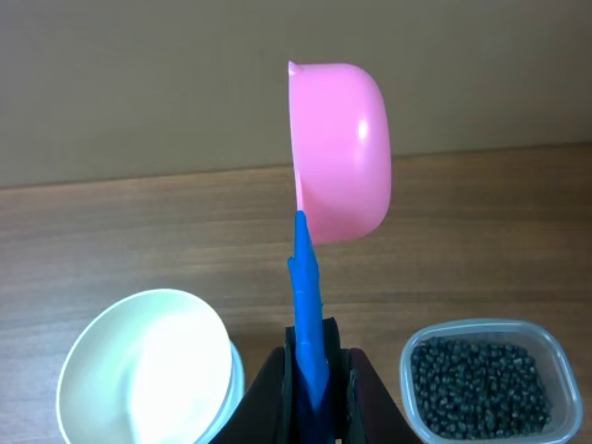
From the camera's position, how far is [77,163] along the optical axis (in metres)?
0.640

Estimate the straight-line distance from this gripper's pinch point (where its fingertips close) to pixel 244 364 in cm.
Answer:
41.6

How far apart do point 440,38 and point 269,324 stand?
400 mm

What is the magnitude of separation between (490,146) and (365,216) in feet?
1.891

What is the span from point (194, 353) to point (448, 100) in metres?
0.455

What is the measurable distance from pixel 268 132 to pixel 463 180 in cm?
29.9

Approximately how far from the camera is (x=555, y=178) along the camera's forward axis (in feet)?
1.862

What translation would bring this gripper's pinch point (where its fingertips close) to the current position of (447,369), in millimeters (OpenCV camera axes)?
(147, 114, 297)

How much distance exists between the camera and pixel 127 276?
567mm

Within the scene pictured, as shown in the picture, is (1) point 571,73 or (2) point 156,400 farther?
(1) point 571,73

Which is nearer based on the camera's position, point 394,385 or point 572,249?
point 394,385

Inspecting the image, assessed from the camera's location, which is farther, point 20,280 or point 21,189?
point 21,189

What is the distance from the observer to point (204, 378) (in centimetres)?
44.2

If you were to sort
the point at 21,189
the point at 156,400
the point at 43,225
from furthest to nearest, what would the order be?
the point at 21,189 → the point at 43,225 → the point at 156,400

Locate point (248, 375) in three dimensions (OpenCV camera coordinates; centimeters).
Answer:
(-5.5, 18.1, 47.5)

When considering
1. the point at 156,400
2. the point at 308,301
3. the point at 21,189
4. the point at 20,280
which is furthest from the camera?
the point at 21,189

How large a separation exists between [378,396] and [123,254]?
58.1 cm

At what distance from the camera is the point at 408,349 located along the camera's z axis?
39.6 cm

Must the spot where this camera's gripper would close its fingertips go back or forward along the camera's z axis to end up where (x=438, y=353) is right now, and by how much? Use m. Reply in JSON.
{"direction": "forward", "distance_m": 0.305}

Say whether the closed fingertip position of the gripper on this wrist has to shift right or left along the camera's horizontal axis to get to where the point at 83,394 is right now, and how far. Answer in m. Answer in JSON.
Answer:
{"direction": "left", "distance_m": 0.216}

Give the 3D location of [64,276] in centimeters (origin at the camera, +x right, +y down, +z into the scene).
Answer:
(-32.4, 7.7, 58.0)

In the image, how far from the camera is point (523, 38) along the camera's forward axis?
1.479ft

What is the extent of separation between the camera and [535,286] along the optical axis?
0.485 metres

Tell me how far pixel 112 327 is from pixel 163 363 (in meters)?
0.069

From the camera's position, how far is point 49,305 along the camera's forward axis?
1.834ft

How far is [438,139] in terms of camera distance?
1.958 ft

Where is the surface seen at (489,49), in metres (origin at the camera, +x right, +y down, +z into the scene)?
(0.233, -0.207, 0.464)
